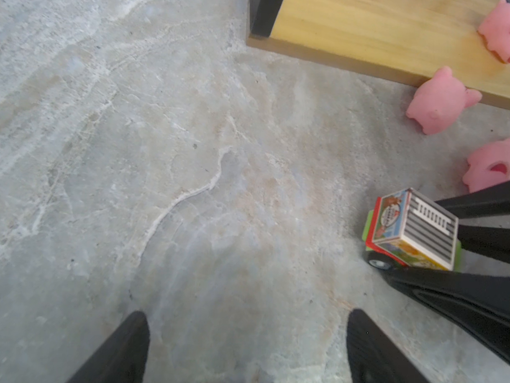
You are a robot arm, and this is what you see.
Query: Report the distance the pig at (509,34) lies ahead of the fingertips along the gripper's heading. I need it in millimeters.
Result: 193mm
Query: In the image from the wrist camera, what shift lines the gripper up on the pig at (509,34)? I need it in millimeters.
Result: 223mm to the right, 72mm up
